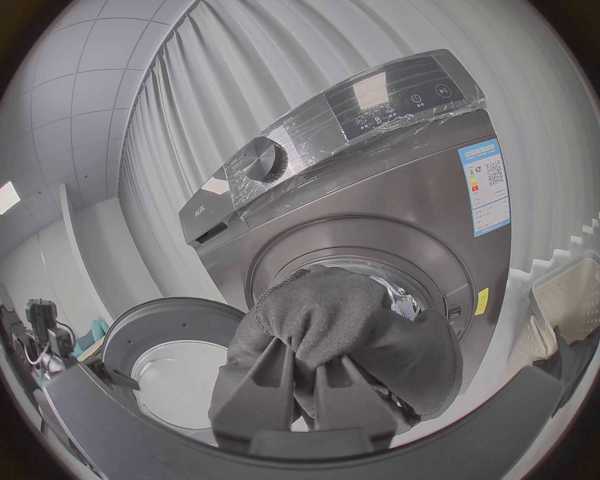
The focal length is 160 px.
[request] please estimate depth for the grey front-loading washing machine at (375,206)
1. 9 cm
2. 4 cm
3. 18 cm
4. 2 cm
[reply] 3
[request] How far is the spot at pixel (178,188) from me, looking through this camera?
1. 110 cm
2. 209 cm
[reply] 1
[request] Give the 3D distance separating the spot at pixel (288,94) and the grey front-loading washing machine at (375,206).
1. 79 cm
2. 43 cm
[reply] 1
